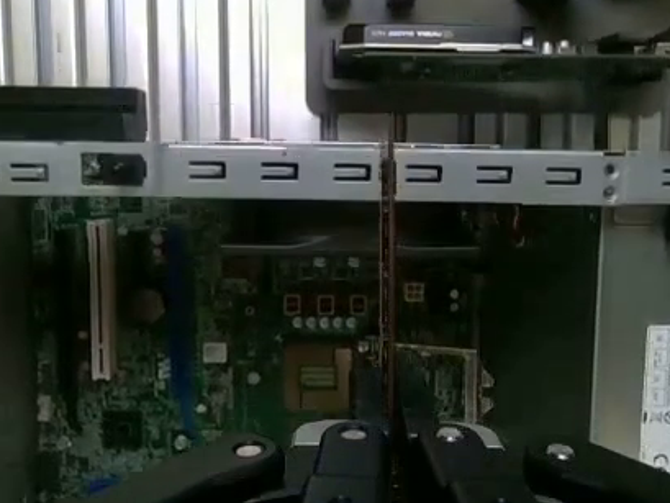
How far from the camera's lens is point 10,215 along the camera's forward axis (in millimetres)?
335

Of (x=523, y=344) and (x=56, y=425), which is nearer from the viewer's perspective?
(x=523, y=344)

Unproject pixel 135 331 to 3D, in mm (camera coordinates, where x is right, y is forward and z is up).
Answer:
(-111, 362, -44)

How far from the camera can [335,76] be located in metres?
0.32

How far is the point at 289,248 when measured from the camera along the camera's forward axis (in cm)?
35.8

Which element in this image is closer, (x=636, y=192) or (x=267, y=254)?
(x=636, y=192)

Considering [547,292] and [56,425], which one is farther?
[56,425]

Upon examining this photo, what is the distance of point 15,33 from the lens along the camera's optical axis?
1.152 ft

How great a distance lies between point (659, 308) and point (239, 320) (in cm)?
21.8

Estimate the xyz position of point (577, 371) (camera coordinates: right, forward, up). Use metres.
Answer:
(0.090, 0.240, -0.044)

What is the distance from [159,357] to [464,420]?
172mm

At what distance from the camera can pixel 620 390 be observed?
0.23 m

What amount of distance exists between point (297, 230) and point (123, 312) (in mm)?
106

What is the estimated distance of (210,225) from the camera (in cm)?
35.5

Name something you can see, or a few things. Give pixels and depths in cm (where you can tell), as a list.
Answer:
- motherboard (128, 408): 37.0 cm
- ram (387, 292)

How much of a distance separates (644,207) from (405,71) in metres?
0.14

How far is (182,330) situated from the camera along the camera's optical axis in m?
0.36

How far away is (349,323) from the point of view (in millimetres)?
359
